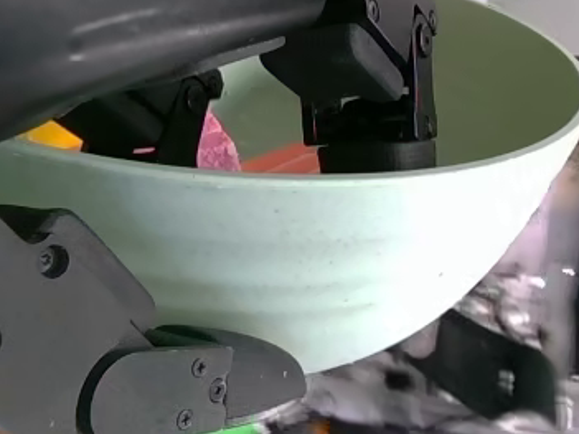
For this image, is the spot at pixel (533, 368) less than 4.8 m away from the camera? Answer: Yep
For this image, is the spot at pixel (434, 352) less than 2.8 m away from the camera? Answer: Yep
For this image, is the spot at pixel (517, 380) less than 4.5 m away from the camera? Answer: Yep
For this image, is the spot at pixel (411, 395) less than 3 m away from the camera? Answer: Yep
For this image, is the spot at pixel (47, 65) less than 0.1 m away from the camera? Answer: Yep
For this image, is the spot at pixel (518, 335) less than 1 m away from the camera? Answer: Nope
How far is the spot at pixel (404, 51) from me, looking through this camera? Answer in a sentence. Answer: I'd say 0.13 m.
